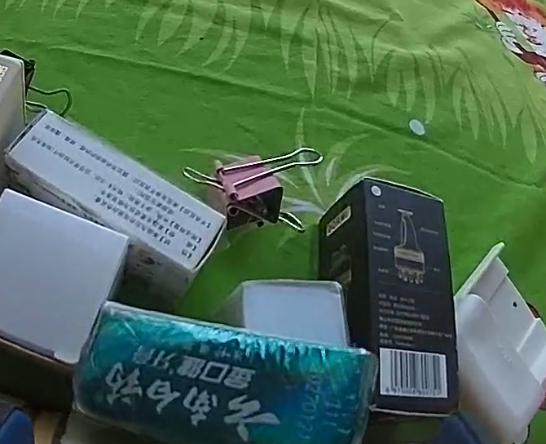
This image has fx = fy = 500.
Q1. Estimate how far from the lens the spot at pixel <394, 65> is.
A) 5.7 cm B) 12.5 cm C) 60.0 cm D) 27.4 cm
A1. D

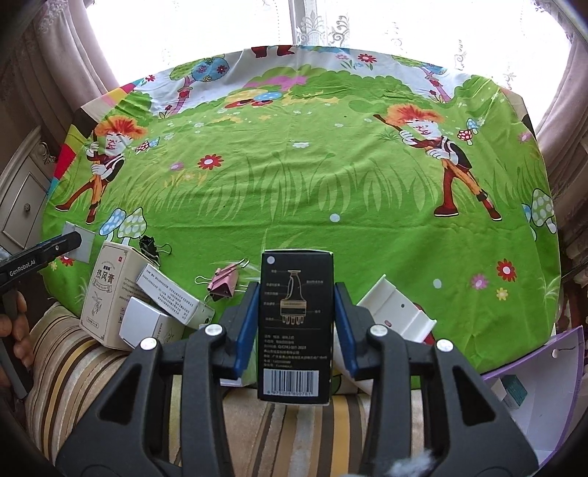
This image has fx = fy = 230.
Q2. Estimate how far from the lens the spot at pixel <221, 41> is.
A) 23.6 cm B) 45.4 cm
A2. B

